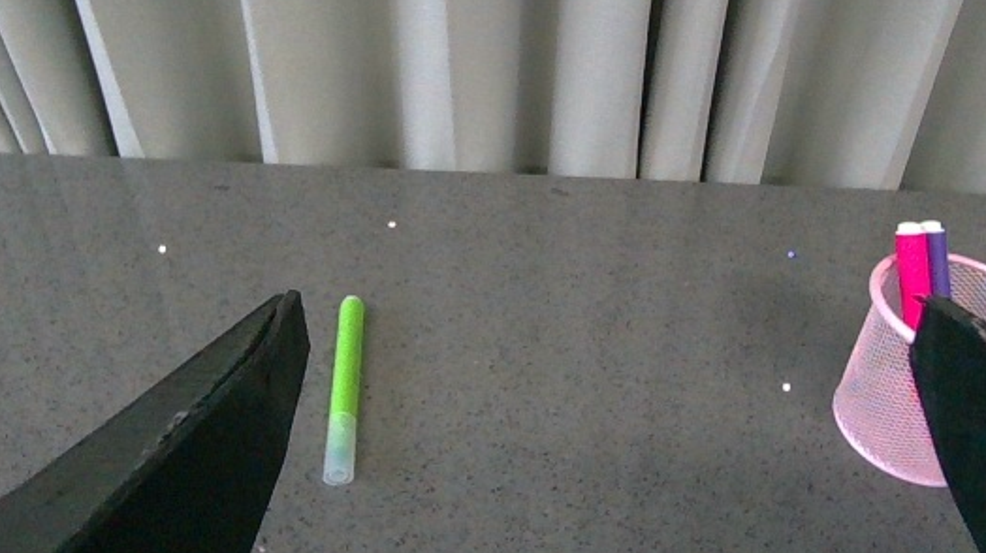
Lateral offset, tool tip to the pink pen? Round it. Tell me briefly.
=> Probably 19 cm to the right.
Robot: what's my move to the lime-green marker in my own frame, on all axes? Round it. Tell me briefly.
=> I'd say 12 cm to the left, 26 cm down and 26 cm forward.
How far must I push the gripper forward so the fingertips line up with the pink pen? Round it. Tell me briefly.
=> 25 cm.
